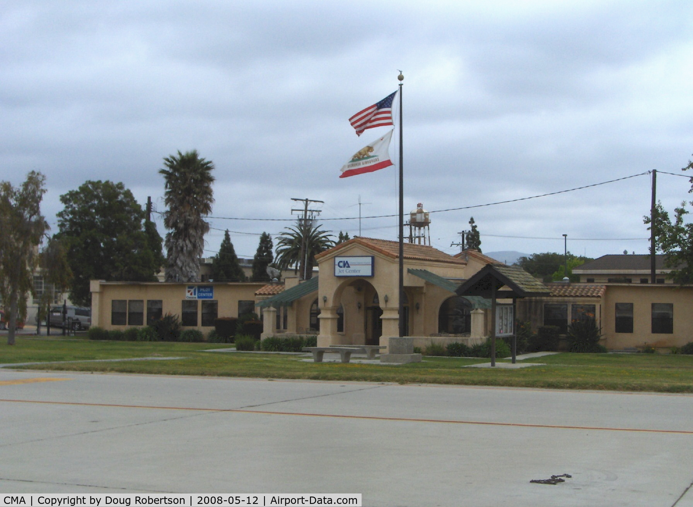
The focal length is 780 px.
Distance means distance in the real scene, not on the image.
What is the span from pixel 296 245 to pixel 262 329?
1512 inches

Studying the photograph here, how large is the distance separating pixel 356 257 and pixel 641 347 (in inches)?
551

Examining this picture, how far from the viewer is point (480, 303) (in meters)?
31.3

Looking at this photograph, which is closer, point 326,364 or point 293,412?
point 293,412

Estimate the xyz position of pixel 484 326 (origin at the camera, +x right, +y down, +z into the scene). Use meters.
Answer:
(5.62, 2.99, 31.70)

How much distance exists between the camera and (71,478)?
7625mm

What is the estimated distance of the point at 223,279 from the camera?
77375 mm

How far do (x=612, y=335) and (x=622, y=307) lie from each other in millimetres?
1389

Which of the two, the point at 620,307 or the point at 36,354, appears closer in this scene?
the point at 36,354

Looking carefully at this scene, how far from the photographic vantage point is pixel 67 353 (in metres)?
28.8

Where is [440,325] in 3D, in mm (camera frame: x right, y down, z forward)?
(4072, 3148, 33750)

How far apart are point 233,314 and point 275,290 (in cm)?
341

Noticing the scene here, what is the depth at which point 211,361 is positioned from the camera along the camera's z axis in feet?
83.4

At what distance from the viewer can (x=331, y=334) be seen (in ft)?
107

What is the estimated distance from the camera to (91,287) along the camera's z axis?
146 ft

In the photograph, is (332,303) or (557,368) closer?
(557,368)

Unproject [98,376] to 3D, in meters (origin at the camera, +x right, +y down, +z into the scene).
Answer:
(-6.16, 3.06, 19.28)

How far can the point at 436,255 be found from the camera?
35.2m

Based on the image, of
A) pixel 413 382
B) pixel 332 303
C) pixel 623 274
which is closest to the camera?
pixel 413 382

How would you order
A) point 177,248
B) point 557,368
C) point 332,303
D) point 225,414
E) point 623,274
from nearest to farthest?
1. point 225,414
2. point 557,368
3. point 332,303
4. point 177,248
5. point 623,274

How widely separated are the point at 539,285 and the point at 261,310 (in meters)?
18.8

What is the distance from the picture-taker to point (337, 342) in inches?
1313

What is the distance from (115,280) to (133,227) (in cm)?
422
